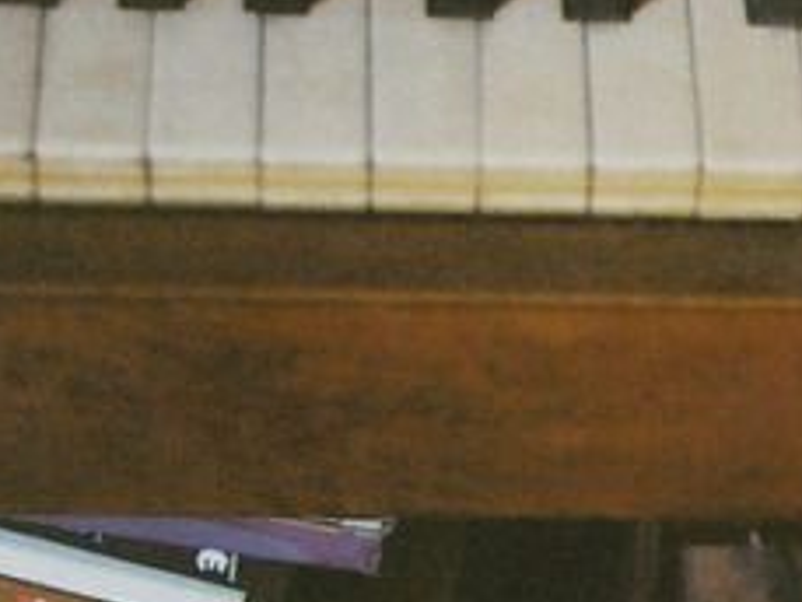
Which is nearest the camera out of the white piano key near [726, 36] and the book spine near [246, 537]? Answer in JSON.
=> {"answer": "white piano key"}
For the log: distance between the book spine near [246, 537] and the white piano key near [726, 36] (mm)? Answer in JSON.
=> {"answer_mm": 237}
